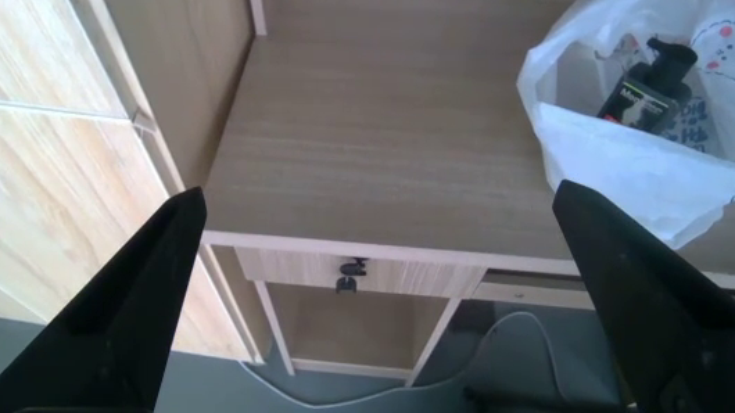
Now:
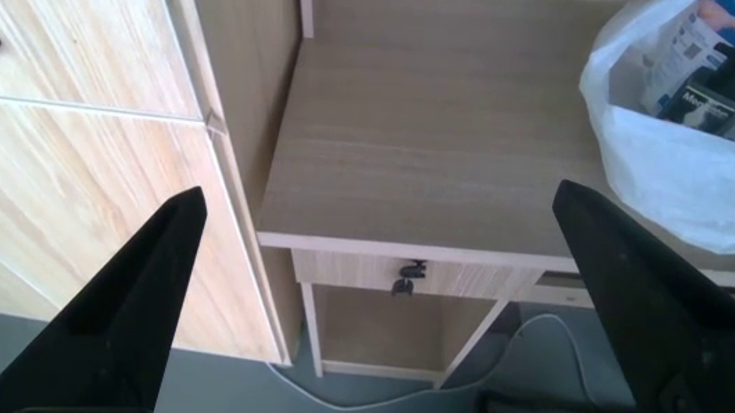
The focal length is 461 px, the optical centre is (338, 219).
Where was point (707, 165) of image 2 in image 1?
[636, 161]
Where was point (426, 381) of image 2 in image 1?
[397, 379]
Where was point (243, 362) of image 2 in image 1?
[215, 361]
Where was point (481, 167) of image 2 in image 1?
[424, 163]
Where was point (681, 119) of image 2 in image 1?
[621, 116]
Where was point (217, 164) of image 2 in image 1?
[150, 162]
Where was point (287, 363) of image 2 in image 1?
[259, 361]
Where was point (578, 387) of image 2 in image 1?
[551, 385]
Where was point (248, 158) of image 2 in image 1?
[191, 156]
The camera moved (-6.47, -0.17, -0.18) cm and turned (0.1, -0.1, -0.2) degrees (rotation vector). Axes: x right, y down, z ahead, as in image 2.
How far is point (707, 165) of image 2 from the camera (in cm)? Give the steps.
Same point in image 1: (636, 161)
Lens distortion: small
With the camera's turn undone = (636, 161) rotated by (-0.1, 0.1, 0.2) degrees = (637, 163)
Parallax in x = 637 - 707 = -70 px
Pixels from centre = 637 - 338 = 299 px
Depth = (focal length · move right - pixels from centre · move ahead) / parallax = (461 · (-6.47) - 299 · (-0.18)) / (-70) = (-2982.67 - (-53.82)) / (-70) = -2928.85 / (-70) = 41.8 cm
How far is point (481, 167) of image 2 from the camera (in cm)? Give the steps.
Same point in image 1: (424, 163)
Lens distortion: small
With the camera's turn undone = (424, 163) rotated by (-0.1, 0.1, 0.2) degrees = (425, 164)
Parallax in x = 425 - 481 = -56 px
Pixels from centre = 425 - 338 = 87 px
Depth = (focal length · move right - pixels from centre · move ahead) / parallax = (461 · (-6.47) - 87 · (-0.18)) / (-56) = (-2982.67 - (-15.66)) / (-56) = -2967.01 / (-56) = 53.0 cm
